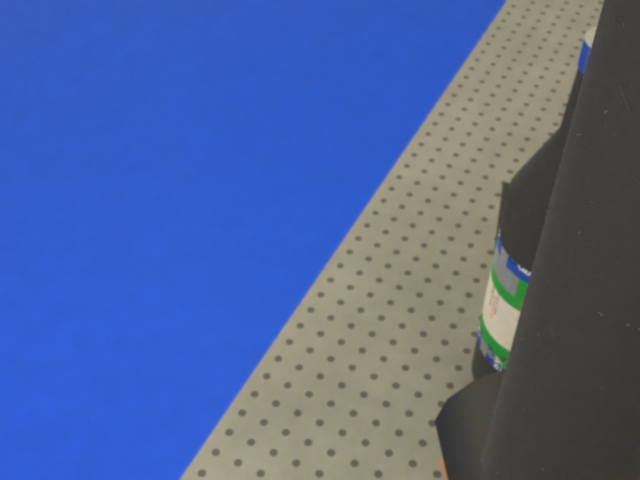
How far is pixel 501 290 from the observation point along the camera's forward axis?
57.3cm

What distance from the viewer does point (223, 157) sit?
227.4 centimetres

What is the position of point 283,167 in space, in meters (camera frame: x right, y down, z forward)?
(-0.097, -0.192, 2.244)

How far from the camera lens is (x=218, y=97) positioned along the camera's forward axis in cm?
246.2

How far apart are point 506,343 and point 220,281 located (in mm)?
1414

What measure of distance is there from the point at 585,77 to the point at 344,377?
0.438m

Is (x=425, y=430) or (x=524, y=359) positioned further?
(x=425, y=430)

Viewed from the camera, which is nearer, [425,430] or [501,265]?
[501,265]

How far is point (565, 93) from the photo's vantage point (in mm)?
925

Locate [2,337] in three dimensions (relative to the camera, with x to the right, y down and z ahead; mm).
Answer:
(-693, 213, 1852)

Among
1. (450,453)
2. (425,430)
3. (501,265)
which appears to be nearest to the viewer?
(450,453)

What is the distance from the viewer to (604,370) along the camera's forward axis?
308 millimetres

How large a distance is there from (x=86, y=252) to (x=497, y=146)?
1388 millimetres

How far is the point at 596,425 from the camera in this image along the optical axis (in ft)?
1.087

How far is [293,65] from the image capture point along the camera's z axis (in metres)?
2.574

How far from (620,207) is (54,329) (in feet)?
5.761

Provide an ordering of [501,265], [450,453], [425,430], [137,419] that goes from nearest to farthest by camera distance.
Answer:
[450,453] < [501,265] < [425,430] < [137,419]

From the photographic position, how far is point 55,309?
1907 mm

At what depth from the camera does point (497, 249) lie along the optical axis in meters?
0.569

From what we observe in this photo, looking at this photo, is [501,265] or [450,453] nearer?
[450,453]

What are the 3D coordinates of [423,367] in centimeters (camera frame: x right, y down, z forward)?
(8.2, 10.1, 67.2)

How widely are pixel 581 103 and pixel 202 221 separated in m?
1.874

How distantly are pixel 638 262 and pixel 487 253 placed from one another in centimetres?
49.1
